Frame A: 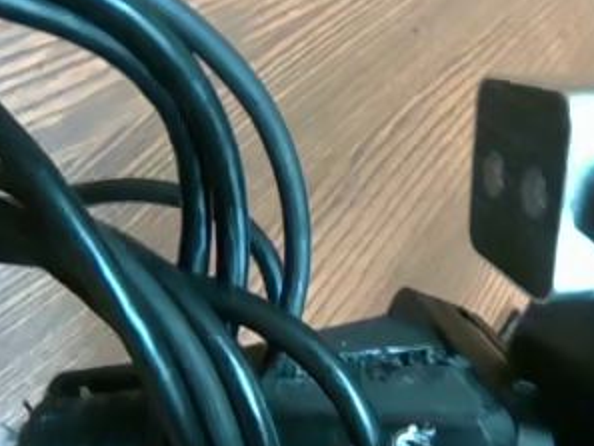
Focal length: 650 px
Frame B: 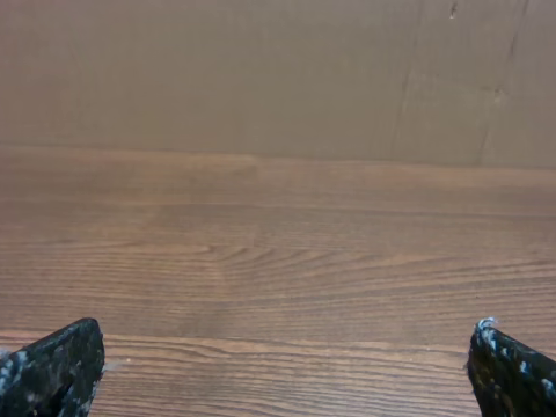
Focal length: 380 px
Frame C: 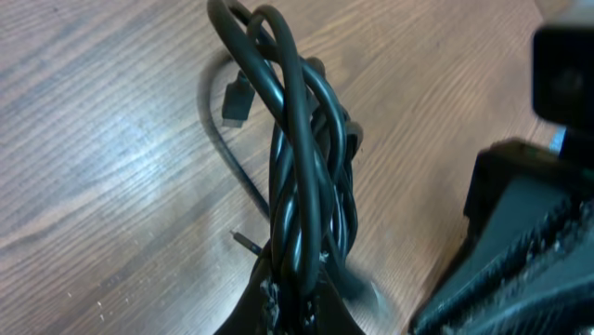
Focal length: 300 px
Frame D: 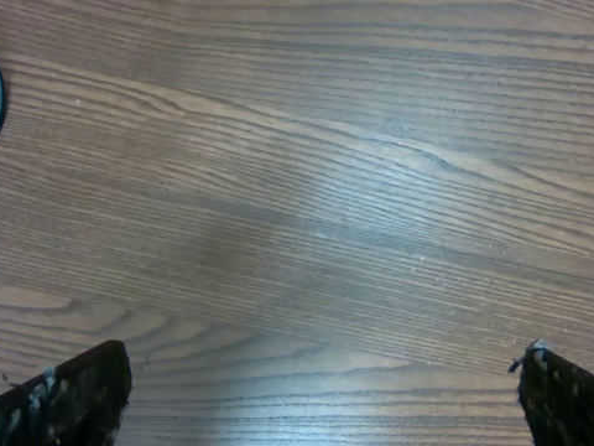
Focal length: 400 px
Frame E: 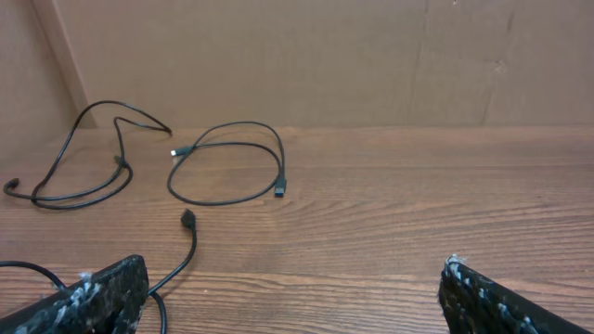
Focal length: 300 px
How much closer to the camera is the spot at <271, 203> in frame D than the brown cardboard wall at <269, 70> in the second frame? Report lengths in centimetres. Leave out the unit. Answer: 26.2
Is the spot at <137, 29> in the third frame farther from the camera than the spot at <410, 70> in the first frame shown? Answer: no
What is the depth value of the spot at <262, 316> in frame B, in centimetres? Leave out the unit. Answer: 32.1
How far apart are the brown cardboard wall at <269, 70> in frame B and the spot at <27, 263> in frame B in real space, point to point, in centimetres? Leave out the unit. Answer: 39.4
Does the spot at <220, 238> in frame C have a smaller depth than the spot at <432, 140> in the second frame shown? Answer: yes
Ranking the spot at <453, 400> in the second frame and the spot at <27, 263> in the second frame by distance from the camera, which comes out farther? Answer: spot at <27, 263> in the second frame
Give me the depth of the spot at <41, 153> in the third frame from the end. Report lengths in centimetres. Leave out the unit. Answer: 24.1
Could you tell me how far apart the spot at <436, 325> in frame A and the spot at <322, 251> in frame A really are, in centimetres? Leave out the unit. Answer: 26.9
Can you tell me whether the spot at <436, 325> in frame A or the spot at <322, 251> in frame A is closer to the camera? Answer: spot at <436, 325> in frame A
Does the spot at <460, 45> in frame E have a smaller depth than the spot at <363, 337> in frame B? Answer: no
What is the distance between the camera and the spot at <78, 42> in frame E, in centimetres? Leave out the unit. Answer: 57.8
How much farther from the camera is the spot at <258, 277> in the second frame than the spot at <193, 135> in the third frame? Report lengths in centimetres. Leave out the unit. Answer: 7.0
